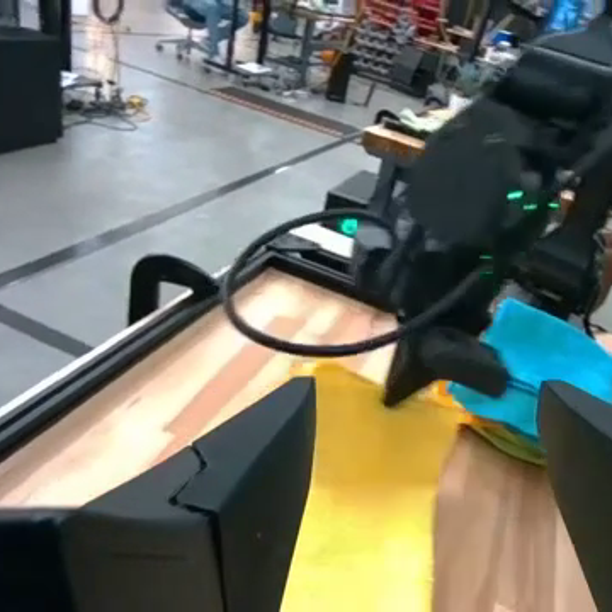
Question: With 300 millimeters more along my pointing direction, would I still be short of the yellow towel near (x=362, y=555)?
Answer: No.

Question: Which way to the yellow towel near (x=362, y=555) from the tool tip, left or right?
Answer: From what I can see, left.

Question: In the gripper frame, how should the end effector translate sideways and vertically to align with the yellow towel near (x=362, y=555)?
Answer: It's 28 millimeters left and 238 millimeters down.

